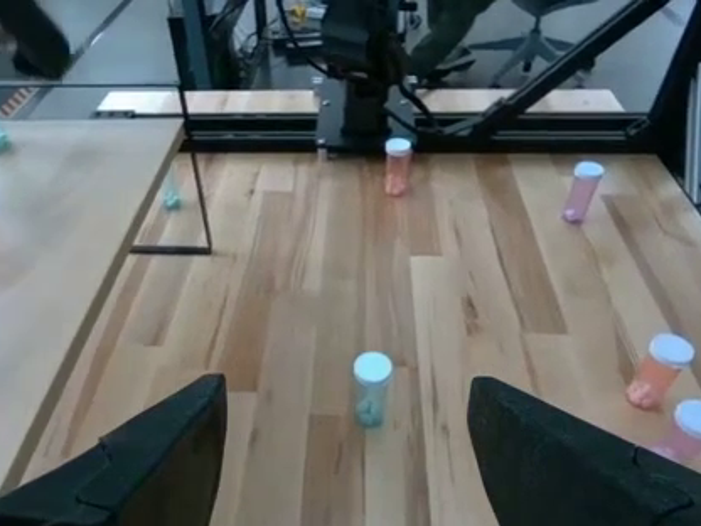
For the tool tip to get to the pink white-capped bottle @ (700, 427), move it 23.1 cm right, 12.8 cm down and 19.3 cm forward.
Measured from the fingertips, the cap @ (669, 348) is 36.1 cm away.
